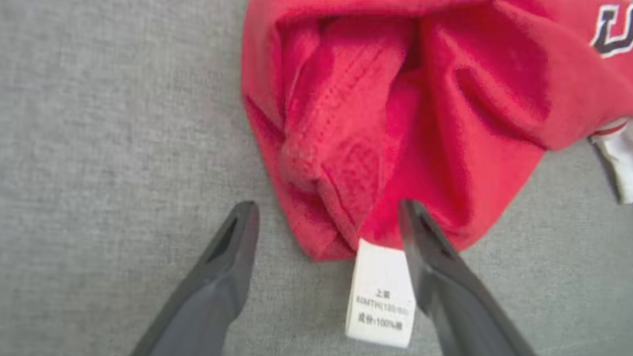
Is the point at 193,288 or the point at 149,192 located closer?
the point at 193,288

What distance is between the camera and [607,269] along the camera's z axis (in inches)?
8.73

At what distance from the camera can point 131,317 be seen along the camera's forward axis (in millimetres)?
113

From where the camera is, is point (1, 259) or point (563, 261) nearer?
point (1, 259)

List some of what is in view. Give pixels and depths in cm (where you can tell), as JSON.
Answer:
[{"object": "jersey", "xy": [426, 88]}, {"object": "table", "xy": [19, 126], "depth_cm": 11.3}]

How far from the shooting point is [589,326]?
203 millimetres

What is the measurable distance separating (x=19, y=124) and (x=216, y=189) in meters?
0.062

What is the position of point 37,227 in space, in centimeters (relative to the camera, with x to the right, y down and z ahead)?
(-8.3, 1.5, 10.8)

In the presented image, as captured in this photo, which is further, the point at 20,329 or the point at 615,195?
the point at 615,195

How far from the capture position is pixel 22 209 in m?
0.108

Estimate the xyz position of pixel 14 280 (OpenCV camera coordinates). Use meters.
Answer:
(-0.086, 0.029, 0.103)

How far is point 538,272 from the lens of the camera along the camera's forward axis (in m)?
0.194

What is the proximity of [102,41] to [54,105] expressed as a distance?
2.9 centimetres

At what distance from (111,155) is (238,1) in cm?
8.5

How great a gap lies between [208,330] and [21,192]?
8.1 centimetres

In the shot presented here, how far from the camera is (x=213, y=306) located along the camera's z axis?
2.92 inches

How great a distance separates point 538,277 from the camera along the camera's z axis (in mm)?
193

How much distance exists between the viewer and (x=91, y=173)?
11.7cm
